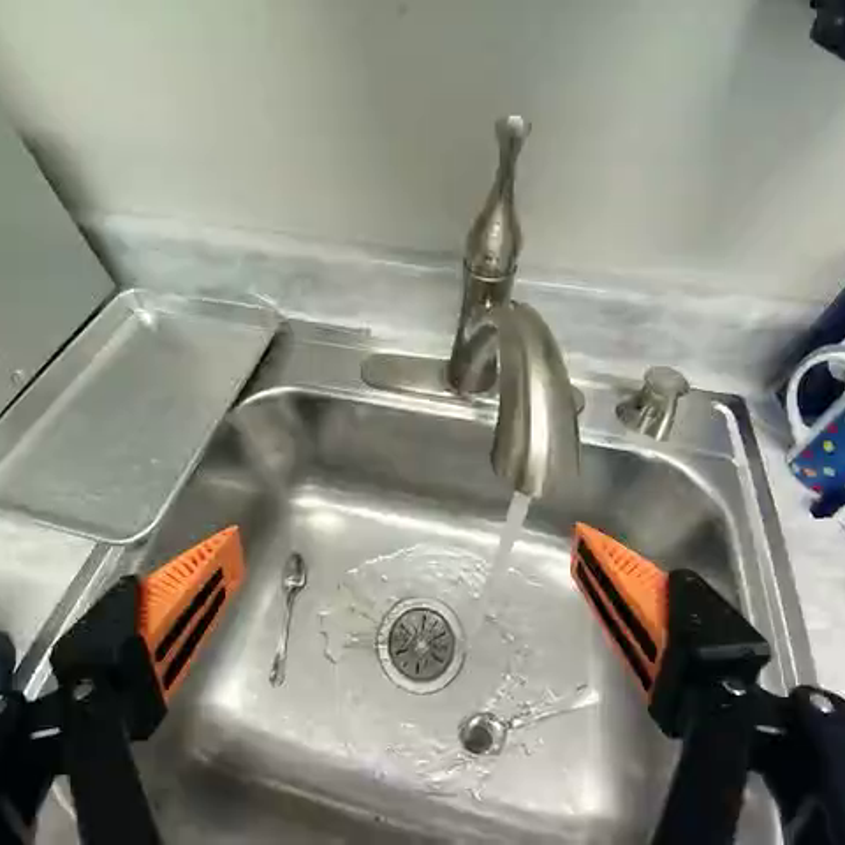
- object width the metal tray @ (113, 416): 12 inches
- depth of the sink @ (286, 750): 19 inches
- the metal tray @ (113, 416) depth value: 18 inches
- dist the sink @ (286, 750) to the metal tray @ (113, 416): 17 inches
